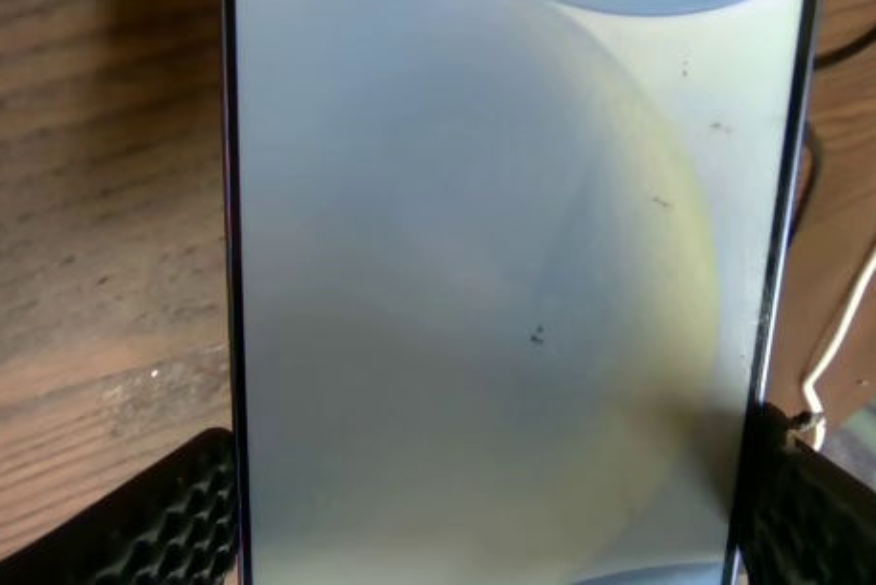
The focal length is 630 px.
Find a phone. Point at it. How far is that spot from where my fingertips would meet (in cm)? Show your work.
Where the fingertips would meet: at (459, 461), depth ≈ 9.5 cm
Phone: at (516, 60), depth ≈ 7.0 cm
Ahead = object depth - fingertip depth = 7.0 - 9.5 = -2.5 cm
Right of the fingertips ≈ 0.7 cm
Down from the fingertips ≈ -5.4 cm
Distance = sqrt(ahead^2 + right^2 + down^2) = sqrt((-2.5)^2 + 0.7^2 + (-5.4)^2) = 6.0 cm
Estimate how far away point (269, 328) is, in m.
0.078
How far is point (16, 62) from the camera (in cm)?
10.9
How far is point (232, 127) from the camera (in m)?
0.071
